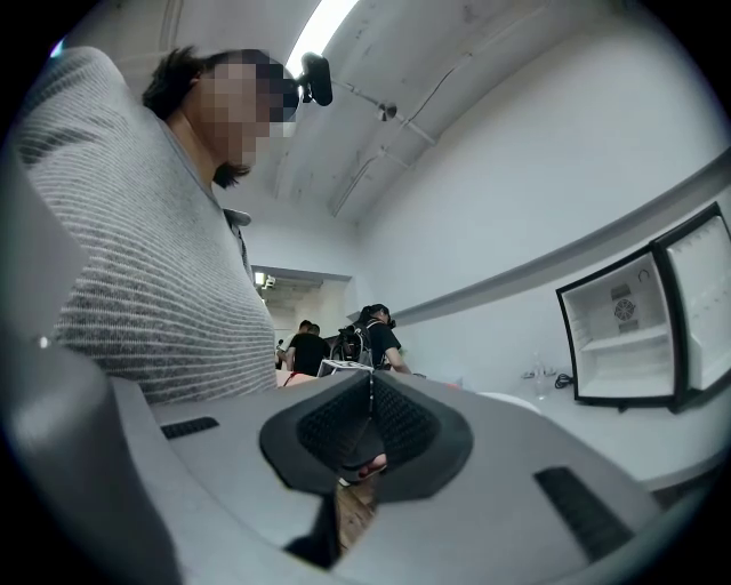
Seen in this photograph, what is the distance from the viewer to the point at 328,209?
2.55 m

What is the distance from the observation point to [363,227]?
257.3 centimetres

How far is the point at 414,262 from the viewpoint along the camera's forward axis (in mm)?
1705

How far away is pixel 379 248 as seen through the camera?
219.8 centimetres

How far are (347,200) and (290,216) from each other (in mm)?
834

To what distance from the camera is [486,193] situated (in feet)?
3.50

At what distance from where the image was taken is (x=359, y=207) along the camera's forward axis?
95.65 inches

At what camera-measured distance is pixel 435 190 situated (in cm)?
147.0

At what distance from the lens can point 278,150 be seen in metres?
1.61

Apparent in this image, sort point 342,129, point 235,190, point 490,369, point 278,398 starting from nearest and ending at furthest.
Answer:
point 278,398 < point 490,369 < point 342,129 < point 235,190

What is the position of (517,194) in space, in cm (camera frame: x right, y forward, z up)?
(102.2, 86.9, 64.5)

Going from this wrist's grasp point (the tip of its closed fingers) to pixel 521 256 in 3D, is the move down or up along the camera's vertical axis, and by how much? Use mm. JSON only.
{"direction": "up", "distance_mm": 262}

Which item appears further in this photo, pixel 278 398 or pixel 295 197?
pixel 295 197

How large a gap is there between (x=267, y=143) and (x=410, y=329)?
2.74m

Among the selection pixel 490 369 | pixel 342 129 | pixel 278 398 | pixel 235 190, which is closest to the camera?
pixel 278 398

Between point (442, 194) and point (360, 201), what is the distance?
126.9 cm

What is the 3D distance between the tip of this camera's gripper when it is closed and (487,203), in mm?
1490

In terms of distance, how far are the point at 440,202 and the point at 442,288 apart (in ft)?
2.62

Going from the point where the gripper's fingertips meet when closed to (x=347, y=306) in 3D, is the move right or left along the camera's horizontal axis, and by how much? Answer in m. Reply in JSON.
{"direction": "left", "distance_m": 0.298}

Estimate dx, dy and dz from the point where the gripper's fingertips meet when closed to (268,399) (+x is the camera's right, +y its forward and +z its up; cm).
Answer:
(-3.8, -4.4, 0.4)

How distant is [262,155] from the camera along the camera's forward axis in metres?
1.62

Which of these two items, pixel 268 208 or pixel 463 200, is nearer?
pixel 463 200

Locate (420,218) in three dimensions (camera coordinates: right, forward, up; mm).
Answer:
(529, 1638, 712)

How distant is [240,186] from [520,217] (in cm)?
313.8

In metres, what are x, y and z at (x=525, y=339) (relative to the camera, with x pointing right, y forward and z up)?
(1.065, 0.900, -0.347)

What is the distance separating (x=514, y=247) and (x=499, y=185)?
487 mm
